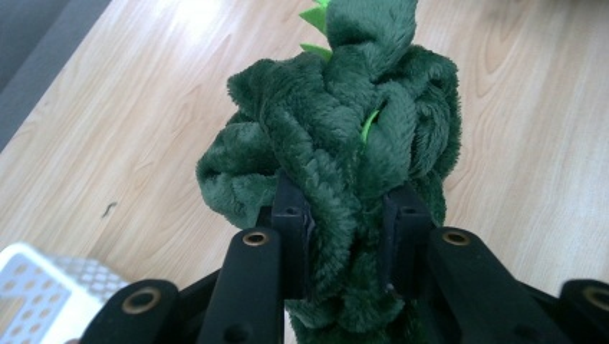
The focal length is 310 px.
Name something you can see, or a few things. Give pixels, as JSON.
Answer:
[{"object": "plush toy", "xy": [338, 144]}]

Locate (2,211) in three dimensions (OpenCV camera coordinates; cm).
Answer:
(-33.2, 4.3, 34.0)

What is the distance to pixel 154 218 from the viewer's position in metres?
0.309

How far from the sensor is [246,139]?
0.342 feet

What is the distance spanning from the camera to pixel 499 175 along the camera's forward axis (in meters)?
0.269

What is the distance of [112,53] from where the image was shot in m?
0.378

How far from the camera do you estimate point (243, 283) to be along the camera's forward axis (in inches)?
2.28

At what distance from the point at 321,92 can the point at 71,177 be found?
36.8 centimetres

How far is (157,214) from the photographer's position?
0.310 meters

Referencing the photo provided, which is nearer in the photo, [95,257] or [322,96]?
[322,96]

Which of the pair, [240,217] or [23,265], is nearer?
[240,217]

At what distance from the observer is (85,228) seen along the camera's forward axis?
0.318m

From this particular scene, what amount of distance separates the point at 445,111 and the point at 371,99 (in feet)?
0.149

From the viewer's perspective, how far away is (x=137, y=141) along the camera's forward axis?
337 mm

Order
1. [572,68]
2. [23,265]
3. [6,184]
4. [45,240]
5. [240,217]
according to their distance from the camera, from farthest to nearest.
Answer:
[6,184] → [45,240] → [572,68] → [23,265] → [240,217]

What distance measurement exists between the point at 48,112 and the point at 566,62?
1.821ft

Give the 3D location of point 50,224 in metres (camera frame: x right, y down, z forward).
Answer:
(-0.268, 0.055, 0.326)

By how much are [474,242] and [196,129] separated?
1.012 ft
